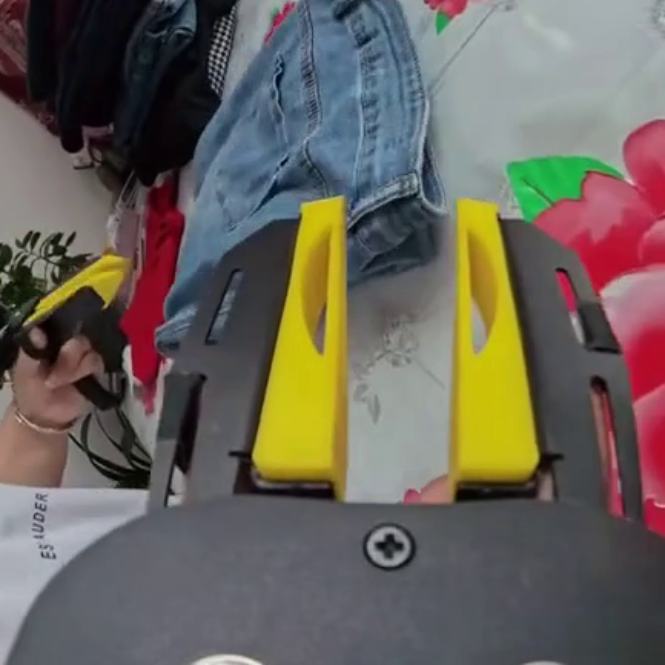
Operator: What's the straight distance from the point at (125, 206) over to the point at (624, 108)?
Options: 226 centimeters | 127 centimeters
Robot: 127 centimeters
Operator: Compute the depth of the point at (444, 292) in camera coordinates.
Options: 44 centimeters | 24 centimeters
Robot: 24 centimeters
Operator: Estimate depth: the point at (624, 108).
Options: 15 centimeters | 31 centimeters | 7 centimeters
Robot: 15 centimeters
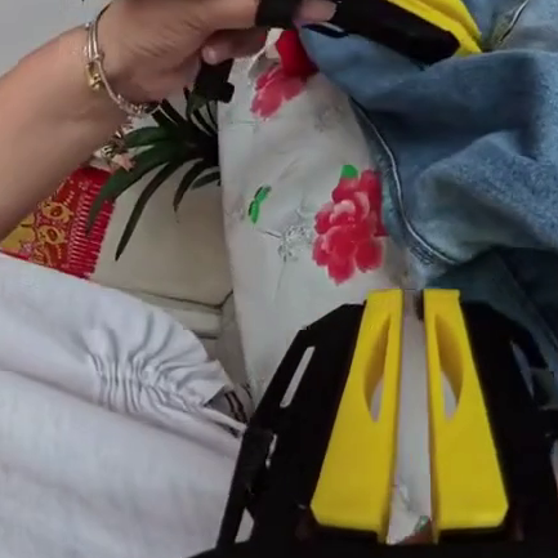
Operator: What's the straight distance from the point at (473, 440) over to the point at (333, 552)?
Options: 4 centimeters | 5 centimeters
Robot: 4 centimeters
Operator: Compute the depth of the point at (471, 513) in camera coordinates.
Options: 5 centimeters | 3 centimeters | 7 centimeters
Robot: 5 centimeters
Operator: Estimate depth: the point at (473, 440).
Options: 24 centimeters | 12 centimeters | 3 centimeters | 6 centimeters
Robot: 6 centimeters
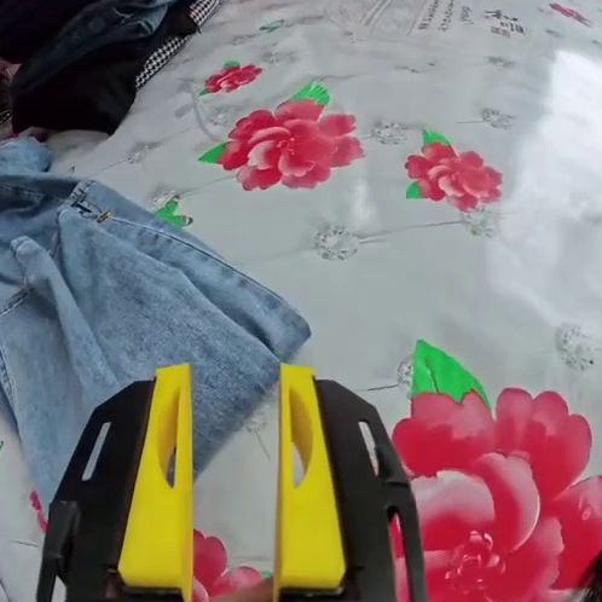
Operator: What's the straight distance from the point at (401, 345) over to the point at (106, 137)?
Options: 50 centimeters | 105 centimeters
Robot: 50 centimeters
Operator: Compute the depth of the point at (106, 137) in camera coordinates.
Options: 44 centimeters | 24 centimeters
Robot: 44 centimeters
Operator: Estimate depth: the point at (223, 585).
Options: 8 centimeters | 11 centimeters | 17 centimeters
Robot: 17 centimeters
